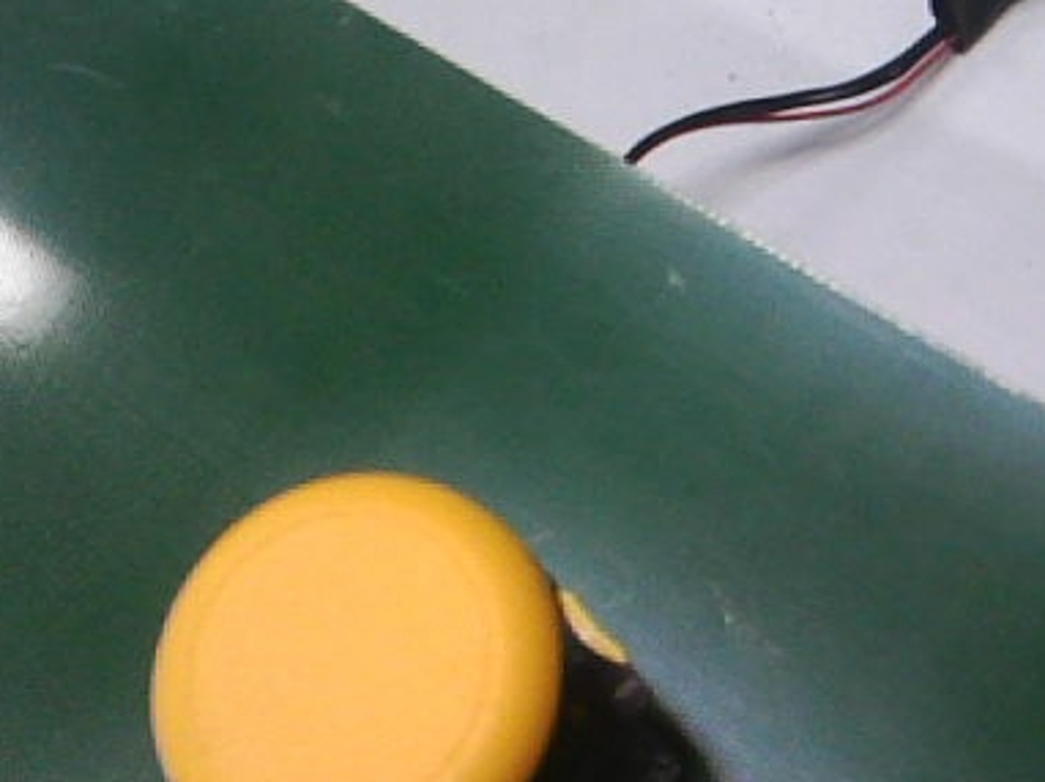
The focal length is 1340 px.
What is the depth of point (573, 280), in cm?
21.4
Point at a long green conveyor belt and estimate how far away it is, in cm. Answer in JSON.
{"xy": [86, 241], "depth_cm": 23.9}
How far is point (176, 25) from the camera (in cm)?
25.0
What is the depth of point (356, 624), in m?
0.125
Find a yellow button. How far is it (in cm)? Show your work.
Location: (359, 665)
Endpoints: (154, 680), (559, 680)
Size in the image = 559 - 154 = 405 px
Real size ≈ 3.9 cm
Distance from the camera = focal length × real size / size in the image = 1340 × 3.9 / 405 = 12.9 cm
